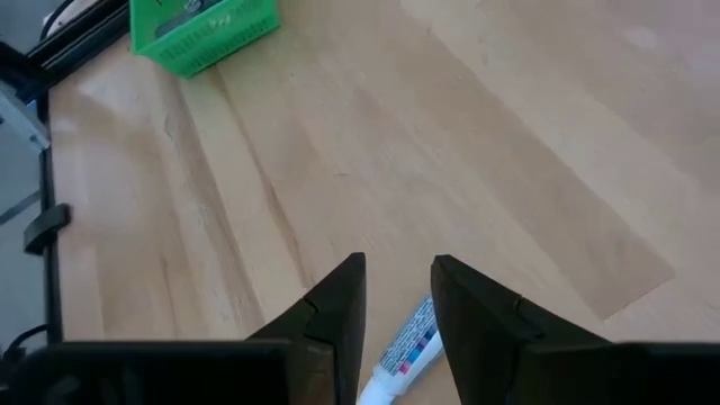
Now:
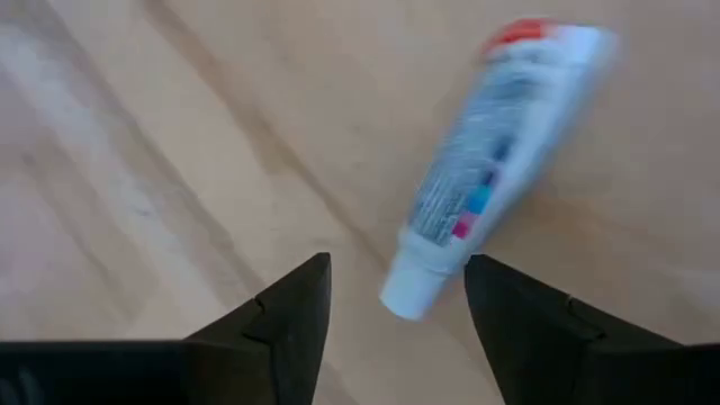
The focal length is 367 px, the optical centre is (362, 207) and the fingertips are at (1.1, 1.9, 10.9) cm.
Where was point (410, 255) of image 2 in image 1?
[375, 380]
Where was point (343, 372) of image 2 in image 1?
out of view
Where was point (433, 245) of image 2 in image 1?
[388, 374]
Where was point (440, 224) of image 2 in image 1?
[393, 364]
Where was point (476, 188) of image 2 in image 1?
[412, 349]
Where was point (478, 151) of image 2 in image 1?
[417, 331]
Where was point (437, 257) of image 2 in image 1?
[389, 381]
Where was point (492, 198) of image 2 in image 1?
[418, 356]
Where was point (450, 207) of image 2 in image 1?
[399, 356]
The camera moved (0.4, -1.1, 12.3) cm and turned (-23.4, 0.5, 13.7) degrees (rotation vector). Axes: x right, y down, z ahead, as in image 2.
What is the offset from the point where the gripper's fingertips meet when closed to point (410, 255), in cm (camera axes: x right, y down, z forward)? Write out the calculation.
Same point in image 1: (375, 380)
Lens distortion: small
Corrected for the turn = (375, 380) rotated by (23.4, -0.5, -13.7) degrees = (391, 213)
Disparity in y = 213 − 255 = -42 px
Pixels from centre = 213 − 207 = 6 px
Depth = (focal length × move down − pixels from centre × move ahead) / disparity = (367 × (-1.1) − 6 × 12.3) / (-42) = (-403.7 − 73.8) / (-42) = -477.5 / (-42) = 11.4 cm
Right of the camera = (x − centre x) × depth / focal length = (410 − 362) × 11.4 / 367 = 1.5 cm
Down from the camera = (y − centre y) × depth / focal length = (255 − 207) × 11.4 / 367 = 1.5 cm
From the fingertips = (right, down, depth) − fingertips = (1.5, 1.5, 11.4) − (1.1, 1.9, 10.9) = (0.4, -0.4, 0.5) cm
Would closing now pinch that exact spot? maybe
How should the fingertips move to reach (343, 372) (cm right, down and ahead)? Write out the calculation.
Same point in image 1: out of view, so can't triangulate
Depth by eye ≈ 14.3 cm
Right of the camera = (x − centre x) × depth / focal length = (343 − 362) × 14.3 / 367 = -0.7 cm
Down from the camera = (y − centre y) × depth / focal length = (372 − 207) × 14.3 / 367 = 6.4 cm
From the fingertips = (right, down, depth) − fingertips = (-0.7, 6.4, 14.3) − (1.1, 1.9, 10.9) = (-1.8, 4.5, 3.4) cm
Would closing now pinch that exact spot? no
